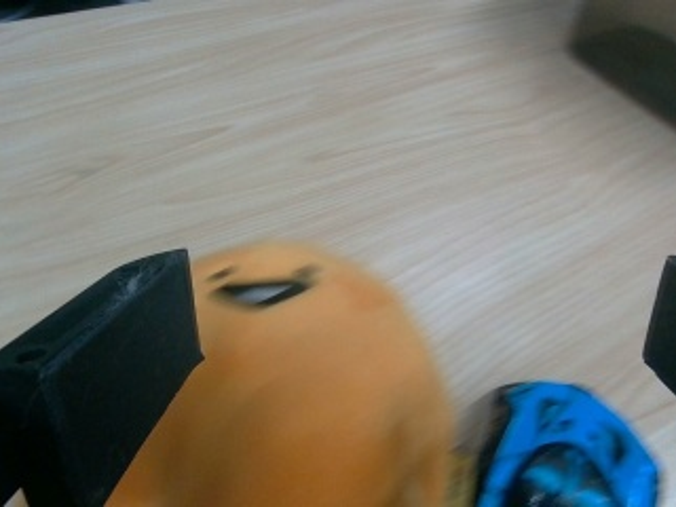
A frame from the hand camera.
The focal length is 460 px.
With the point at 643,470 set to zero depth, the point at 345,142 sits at 0.147 meters.
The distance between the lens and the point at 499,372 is 0.220 meters.
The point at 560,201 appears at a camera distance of 0.290 meters.
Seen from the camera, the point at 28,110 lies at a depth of 0.333 meters.
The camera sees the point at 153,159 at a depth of 0.307 meters.
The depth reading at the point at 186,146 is 0.314 meters.
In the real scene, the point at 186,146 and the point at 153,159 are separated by 0.023 meters, point to point.
